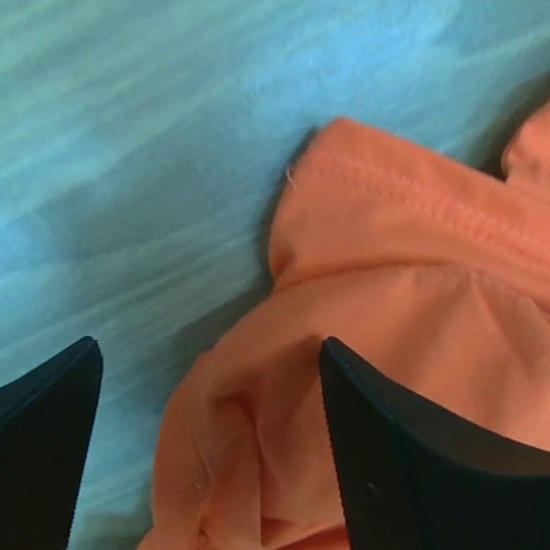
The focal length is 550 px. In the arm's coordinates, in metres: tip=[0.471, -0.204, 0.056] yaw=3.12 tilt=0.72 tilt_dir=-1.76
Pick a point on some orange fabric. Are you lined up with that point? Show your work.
Orange fabric: pixel (539, 353)
Spot straight below the gripper: (197, 308)
Offset right in the picture ≈ 0.096 m
Offset up in the picture ≈ -0.007 m
Picture right, in the arm's axes = (cos(yaw), sin(yaw)) = (cos(3.12), sin(3.12)) = (-1.000, 0.022)
Picture up, in the arm's axes = (-sin(yaw), cos(yaw)) = (-0.022, -1.000)
Move = offset right · picture right + offset up · picture up = 0.096 · (-1.000, 0.022) + (-0.007) · (-0.022, -1.000) = (-0.096, 0.009) m
Target = tip + move = (0.471, -0.204) + (-0.096, 0.009) = (0.375, -0.195) m
Length of the move = √((-0.096)² + 0.009²) = 0.096 m
Lined up (within 0.02 m)? 0.096 ≥ 0.02, so no
